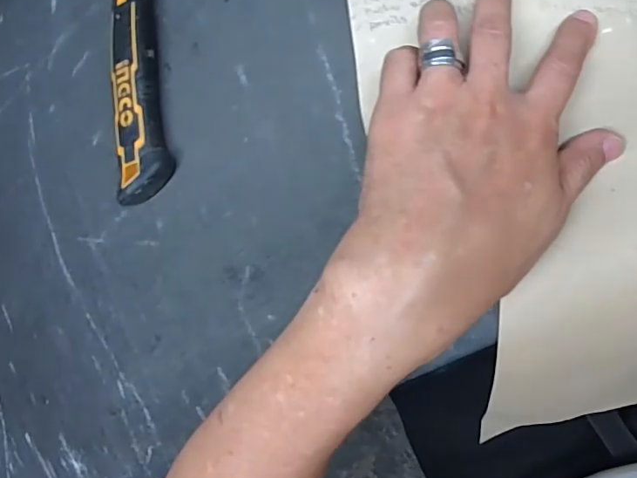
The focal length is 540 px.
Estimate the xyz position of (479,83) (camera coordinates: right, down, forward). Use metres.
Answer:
(0.068, -0.070, 0.222)

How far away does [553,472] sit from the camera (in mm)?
402

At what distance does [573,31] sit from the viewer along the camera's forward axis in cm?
23.2

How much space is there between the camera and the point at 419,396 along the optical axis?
465 millimetres

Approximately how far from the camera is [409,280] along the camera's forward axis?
19.1cm

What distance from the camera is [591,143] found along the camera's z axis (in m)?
0.23

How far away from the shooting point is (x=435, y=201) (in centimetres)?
19.9

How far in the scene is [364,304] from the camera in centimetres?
19.7

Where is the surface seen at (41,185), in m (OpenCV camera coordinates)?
(-0.230, -0.048, 0.397)

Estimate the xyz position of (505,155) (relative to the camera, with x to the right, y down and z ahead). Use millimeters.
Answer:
(75, -35, 208)

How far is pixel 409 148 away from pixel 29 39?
15.14 inches

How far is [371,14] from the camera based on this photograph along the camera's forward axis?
0.29 m

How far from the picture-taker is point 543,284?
0.847 feet
